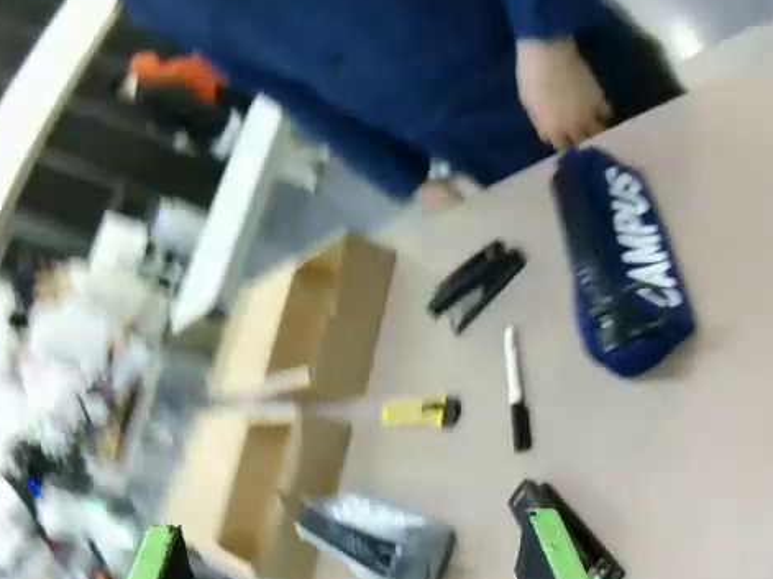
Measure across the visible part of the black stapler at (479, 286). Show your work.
Real size: about 5.1 cm
Endpoints: (459, 267), (492, 299)
Size in the image = sqrt((492 - 459)^2 + (299 - 267)^2) = 46 px
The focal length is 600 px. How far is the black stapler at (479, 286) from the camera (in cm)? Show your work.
Depth = focal length * real size / size in the image = 600 * 5.1 / 46 = 66.5 cm
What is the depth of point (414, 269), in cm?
81.8
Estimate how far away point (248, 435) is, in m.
0.950
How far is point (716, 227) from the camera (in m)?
0.399
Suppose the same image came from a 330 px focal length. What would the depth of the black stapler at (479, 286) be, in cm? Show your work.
Depth = focal length * real size / size in the image = 330 * 5.1 / 46 = 36.6 cm
